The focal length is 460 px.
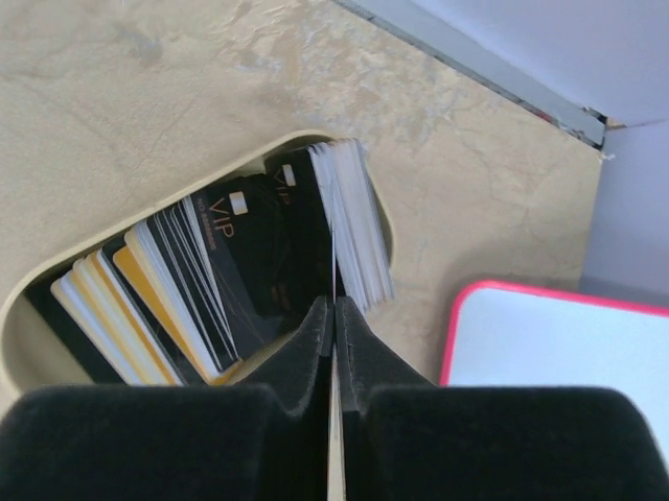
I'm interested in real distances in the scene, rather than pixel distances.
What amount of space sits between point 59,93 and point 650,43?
37.8 centimetres

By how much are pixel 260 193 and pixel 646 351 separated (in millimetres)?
276

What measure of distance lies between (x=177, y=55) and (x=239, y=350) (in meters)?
0.155

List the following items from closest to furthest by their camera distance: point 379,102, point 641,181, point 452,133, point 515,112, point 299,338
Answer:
point 299,338 → point 379,102 → point 452,133 → point 515,112 → point 641,181

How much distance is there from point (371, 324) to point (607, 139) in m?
0.338

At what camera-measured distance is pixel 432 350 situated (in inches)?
13.33

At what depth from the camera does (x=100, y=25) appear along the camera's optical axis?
21.7cm

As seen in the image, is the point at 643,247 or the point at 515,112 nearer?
the point at 515,112

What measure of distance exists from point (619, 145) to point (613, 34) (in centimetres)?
16.9

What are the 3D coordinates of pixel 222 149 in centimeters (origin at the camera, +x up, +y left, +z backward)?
(5.5, 6.2, -25.1)

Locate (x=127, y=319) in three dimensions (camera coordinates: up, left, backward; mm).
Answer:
(-32, 95, -207)

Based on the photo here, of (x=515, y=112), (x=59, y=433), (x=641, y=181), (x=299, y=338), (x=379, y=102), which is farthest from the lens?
(x=641, y=181)

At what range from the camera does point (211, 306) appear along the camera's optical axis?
0.736 feet

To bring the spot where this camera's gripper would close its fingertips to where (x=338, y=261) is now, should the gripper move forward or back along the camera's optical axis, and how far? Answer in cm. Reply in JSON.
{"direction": "forward", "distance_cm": 7.4}

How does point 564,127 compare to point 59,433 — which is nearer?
point 59,433

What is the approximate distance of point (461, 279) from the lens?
348 mm

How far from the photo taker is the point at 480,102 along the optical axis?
345 mm

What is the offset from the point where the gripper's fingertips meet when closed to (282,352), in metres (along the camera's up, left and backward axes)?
(-0.004, 0.011, 0.053)

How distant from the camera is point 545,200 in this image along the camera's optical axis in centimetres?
39.1

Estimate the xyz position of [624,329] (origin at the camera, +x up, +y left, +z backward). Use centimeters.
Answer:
(-5.4, -19.9, -30.6)

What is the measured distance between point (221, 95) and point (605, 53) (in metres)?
0.290

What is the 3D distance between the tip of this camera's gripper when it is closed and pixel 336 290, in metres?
0.081

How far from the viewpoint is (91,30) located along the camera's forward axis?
215 millimetres

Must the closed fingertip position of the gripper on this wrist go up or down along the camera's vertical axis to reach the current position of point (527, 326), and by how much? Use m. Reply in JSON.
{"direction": "down", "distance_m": 0.036}

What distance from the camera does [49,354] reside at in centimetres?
20.3

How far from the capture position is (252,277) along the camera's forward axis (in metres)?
0.236
